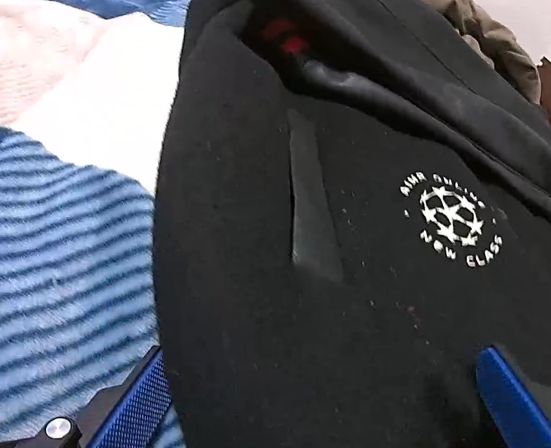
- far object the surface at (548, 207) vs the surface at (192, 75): The surface at (548, 207).
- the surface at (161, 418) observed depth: 86 millimetres.
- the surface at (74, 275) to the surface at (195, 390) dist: 47 millimetres.
